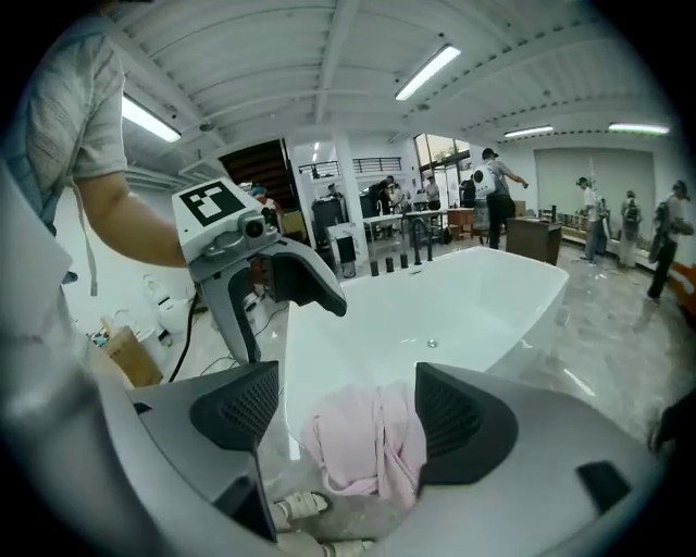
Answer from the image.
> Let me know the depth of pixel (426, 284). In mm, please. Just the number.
991
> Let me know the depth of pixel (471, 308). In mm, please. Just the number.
1084
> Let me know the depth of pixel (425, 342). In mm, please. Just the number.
987
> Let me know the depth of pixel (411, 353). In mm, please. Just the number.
935
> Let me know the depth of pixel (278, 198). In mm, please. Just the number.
3474
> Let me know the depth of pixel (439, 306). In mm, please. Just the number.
1046
